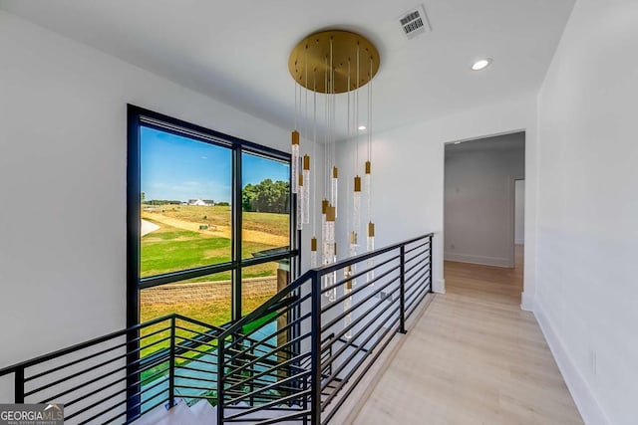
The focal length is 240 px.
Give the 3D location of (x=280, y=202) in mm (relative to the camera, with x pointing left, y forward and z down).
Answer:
(687, 4215, -178)

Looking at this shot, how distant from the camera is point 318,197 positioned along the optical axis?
17.0 feet

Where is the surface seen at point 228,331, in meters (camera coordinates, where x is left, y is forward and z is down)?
(0.57, 1.48, 0.75)

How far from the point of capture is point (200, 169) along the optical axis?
300 centimetres

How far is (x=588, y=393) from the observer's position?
1.41 metres

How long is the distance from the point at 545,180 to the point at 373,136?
263cm

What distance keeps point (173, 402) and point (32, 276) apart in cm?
182

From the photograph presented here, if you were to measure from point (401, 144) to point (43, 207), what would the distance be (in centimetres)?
445

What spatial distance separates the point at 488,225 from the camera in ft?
18.3

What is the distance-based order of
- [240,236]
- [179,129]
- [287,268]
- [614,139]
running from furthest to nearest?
[287,268] > [240,236] > [179,129] > [614,139]

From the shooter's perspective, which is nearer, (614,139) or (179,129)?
(614,139)

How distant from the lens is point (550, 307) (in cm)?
226

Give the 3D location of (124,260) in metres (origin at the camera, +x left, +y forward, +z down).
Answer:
(1.87, 2.26, 0.46)

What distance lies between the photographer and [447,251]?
620 centimetres

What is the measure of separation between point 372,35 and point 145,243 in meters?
2.94

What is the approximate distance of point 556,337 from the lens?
2.01 m

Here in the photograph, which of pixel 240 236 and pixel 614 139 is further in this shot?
pixel 240 236

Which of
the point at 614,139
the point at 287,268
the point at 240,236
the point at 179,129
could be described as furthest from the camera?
the point at 287,268

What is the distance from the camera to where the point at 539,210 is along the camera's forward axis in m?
2.81

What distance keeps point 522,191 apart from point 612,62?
7.72m

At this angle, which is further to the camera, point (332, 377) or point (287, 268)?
point (287, 268)

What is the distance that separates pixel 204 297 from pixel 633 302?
140 inches

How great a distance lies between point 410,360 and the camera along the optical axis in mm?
2027
